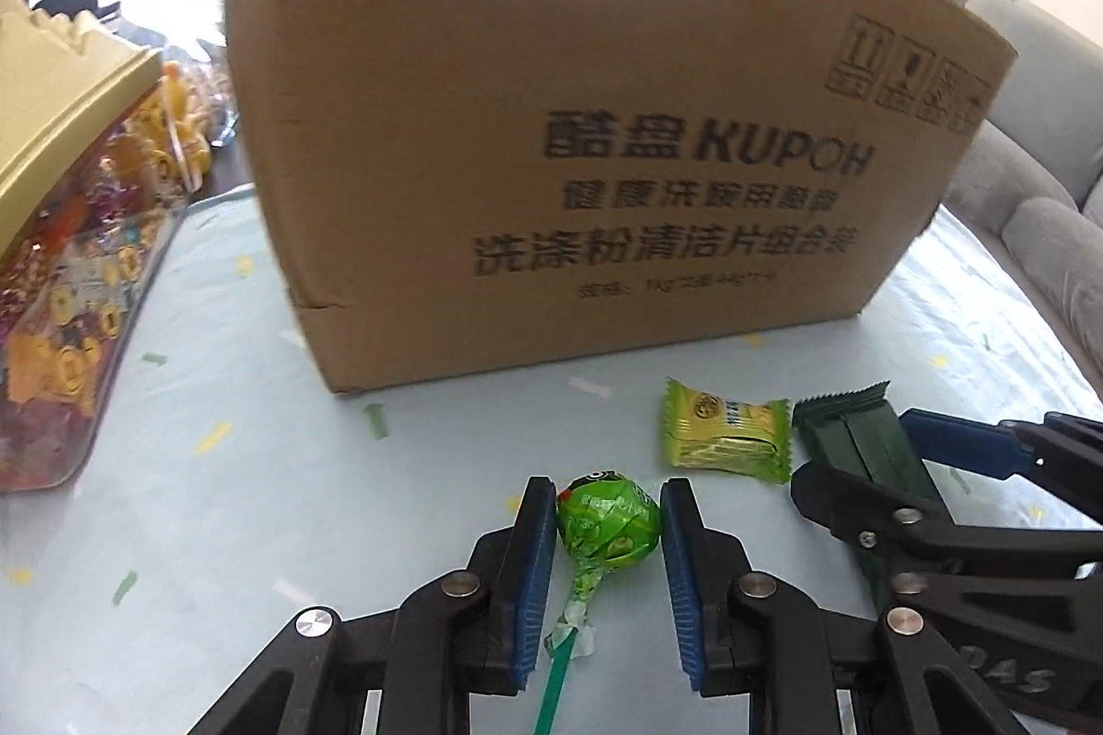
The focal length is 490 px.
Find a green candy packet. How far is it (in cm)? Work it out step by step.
Pixel: (709, 432)
Opposite edges: (721, 470), (733, 400)
Span in the image = sqrt((733 - 721)^2 + (470 - 400)^2) = 71 px
True span ≈ 2.2 cm
Depth = focal length * true span / span in the image = 490 * 2.2 / 71 = 15.2 cm
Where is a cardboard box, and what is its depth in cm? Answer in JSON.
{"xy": [543, 116], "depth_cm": 9.4}
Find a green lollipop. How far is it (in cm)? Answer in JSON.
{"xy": [611, 525], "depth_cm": 10.6}
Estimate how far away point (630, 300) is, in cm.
15.4
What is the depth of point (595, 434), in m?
0.16
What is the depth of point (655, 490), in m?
0.15
